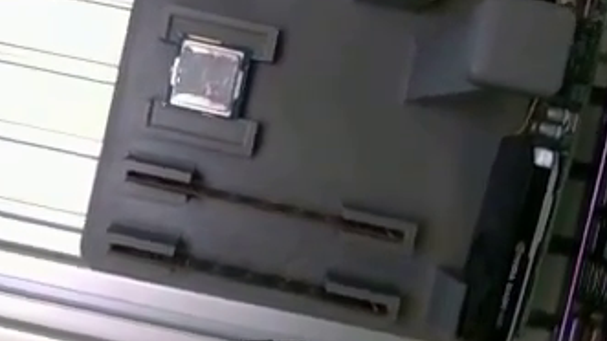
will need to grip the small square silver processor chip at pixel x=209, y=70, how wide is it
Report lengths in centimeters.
3.6
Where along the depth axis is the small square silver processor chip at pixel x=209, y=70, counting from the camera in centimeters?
35.3
